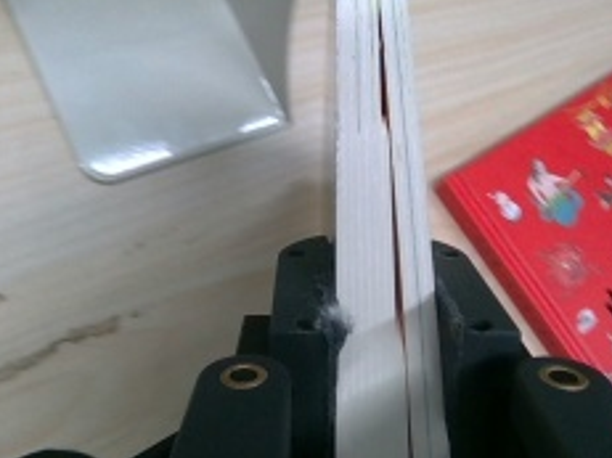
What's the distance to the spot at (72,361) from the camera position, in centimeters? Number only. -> 18.9
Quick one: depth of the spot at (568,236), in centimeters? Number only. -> 25.7
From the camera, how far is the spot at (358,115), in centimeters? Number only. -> 10.6
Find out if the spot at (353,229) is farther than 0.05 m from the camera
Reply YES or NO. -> YES
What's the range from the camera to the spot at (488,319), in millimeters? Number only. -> 79
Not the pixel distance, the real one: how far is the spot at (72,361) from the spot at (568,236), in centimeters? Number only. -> 21.0
